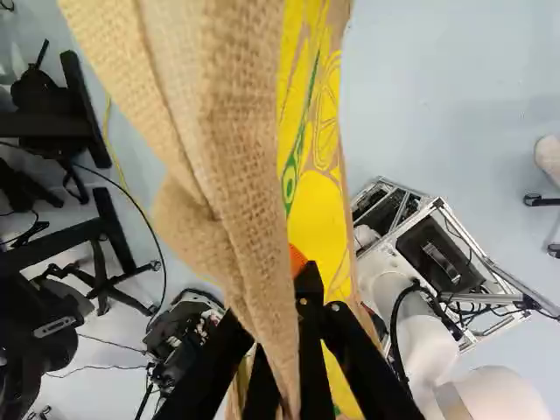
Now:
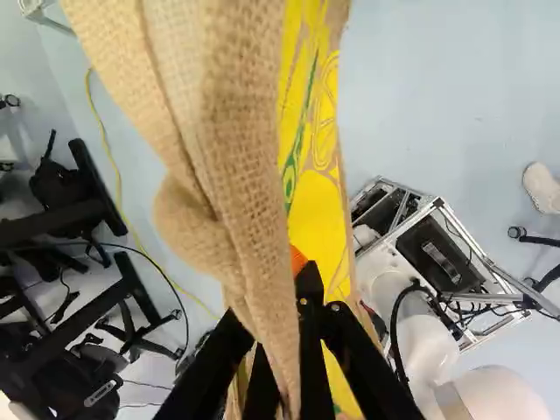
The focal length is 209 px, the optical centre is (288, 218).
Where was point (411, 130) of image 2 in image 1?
[436, 78]
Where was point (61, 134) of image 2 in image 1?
[54, 46]
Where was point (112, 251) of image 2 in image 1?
[92, 185]
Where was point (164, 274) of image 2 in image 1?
[147, 219]
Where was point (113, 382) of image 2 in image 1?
[72, 319]
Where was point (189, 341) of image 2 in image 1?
[165, 298]
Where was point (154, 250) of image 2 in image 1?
[138, 191]
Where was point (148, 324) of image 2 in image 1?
[122, 272]
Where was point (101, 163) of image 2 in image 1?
[92, 82]
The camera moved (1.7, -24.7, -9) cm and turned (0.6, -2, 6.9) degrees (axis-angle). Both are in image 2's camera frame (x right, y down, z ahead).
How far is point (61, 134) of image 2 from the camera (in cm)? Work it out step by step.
Match in image 1: (54, 46)
Lens distortion: too large to triangulate
Depth by eye ≈ 112.1 cm
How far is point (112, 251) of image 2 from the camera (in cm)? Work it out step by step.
Match in image 1: (92, 185)
Lens distortion: small
Corrected for the turn = (92, 185) rotated by (-0.6, 2, -6.9) degrees = (103, 211)
Shift in y = 211 − 251 = -40 px
Pixels from centre = 211 − 218 = -7 px
Depth = (focal length × move down − pixels from centre × move ahead) ÷ shift = (209 × (-24.7) − (-7) × (-9)) ÷ (-40) = (-5162.3 − 63) ÷ (-40) = -5225.3 ÷ (-40) = 130.6 cm
